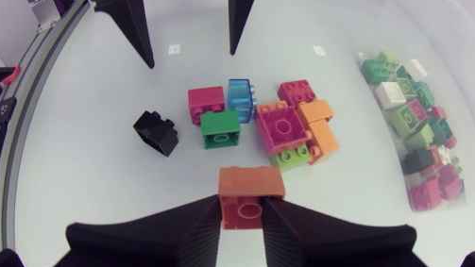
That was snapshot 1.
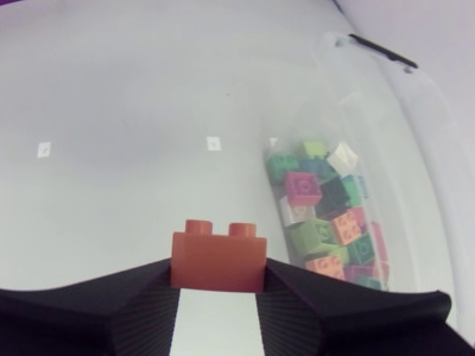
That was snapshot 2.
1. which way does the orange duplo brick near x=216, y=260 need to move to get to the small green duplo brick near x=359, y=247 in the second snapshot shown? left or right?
right
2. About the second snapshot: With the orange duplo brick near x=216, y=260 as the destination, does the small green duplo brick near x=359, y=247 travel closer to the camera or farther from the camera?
closer
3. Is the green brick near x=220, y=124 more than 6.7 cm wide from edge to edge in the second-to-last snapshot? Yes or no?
no
